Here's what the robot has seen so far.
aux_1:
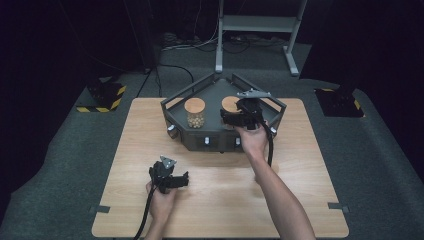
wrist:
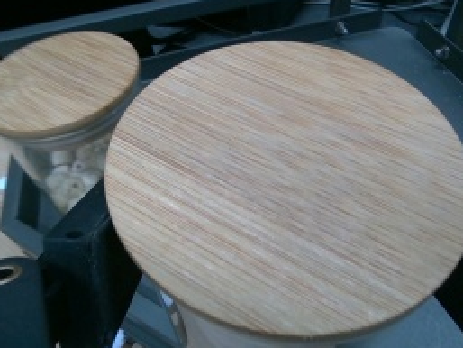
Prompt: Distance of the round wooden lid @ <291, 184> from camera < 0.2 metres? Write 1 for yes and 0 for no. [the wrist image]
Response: 1

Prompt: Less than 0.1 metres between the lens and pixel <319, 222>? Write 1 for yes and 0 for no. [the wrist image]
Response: 1

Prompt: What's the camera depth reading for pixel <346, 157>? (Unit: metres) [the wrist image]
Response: 0.070

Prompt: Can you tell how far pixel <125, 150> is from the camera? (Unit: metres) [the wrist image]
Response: 0.072

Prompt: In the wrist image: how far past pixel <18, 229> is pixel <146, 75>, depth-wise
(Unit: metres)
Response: 0.098

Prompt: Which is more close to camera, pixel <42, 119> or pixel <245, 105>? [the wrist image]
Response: pixel <245, 105>

